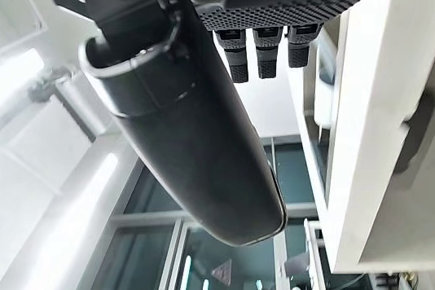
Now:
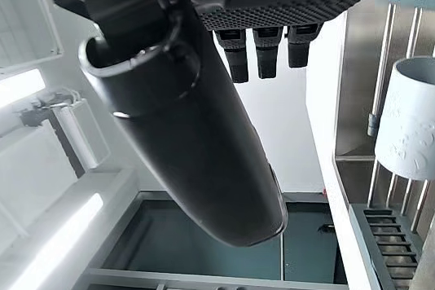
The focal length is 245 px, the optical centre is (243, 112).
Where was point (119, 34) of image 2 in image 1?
on the gripper
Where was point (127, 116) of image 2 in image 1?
on the gripper
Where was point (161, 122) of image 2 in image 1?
on the gripper
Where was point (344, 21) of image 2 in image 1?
hidden
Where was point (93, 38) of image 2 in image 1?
on the gripper
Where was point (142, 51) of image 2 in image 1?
on the gripper
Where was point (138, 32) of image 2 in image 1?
on the gripper
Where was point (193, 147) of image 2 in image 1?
on the gripper
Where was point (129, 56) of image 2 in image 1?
on the gripper
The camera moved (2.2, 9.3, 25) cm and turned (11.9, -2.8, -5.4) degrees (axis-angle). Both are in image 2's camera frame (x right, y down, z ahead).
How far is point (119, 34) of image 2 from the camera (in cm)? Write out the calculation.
Same point in image 1: it moves with the camera, so can't triangulate
Estimated depth ≈ 5.3 cm
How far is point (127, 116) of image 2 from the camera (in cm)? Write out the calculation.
Same point in image 1: it moves with the camera, so can't triangulate
Estimated depth ≈ 5.8 cm
